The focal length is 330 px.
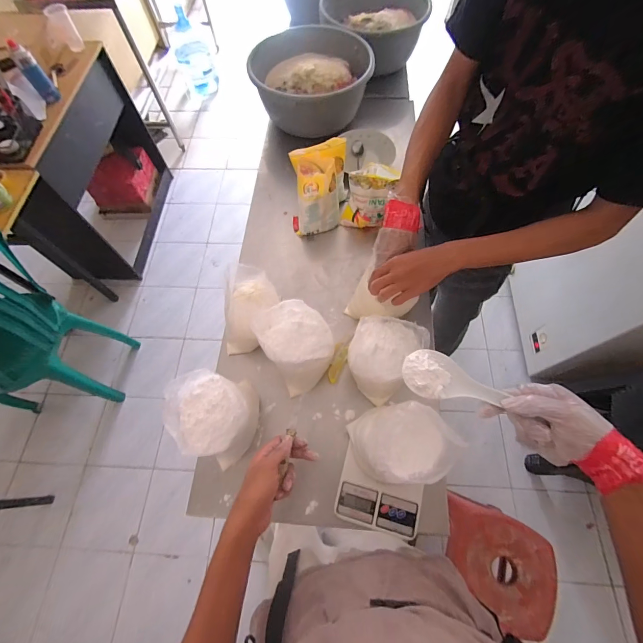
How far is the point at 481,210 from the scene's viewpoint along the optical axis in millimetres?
655

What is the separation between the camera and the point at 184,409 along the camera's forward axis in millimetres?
563

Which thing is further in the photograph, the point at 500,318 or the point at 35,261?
the point at 35,261

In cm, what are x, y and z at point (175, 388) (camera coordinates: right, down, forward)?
(-24.6, 11.2, 55.1)

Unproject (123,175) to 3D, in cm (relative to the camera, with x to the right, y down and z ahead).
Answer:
(-112.9, -83.0, 186.0)

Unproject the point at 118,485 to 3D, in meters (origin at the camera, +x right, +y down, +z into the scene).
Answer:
(-0.861, 0.694, 1.386)

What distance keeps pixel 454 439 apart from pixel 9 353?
5.598 ft

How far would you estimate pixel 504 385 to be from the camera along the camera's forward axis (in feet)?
5.02

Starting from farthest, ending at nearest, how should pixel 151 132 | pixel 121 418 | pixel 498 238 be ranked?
pixel 151 132 → pixel 121 418 → pixel 498 238

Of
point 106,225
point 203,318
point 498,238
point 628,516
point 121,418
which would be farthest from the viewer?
point 106,225

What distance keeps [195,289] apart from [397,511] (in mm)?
1560

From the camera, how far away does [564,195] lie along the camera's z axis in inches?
20.74

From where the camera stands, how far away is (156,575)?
1275mm

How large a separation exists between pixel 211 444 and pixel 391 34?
4.627ft

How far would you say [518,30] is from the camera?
0.49 metres

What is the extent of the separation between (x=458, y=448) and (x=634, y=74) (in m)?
1.33

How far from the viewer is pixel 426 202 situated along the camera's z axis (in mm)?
848

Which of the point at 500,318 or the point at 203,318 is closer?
the point at 500,318

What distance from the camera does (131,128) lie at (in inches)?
70.43

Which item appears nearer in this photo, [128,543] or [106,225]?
[128,543]

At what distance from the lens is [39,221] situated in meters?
1.34

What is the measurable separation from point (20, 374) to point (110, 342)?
41.5cm

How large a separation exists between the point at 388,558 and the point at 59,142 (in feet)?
5.79
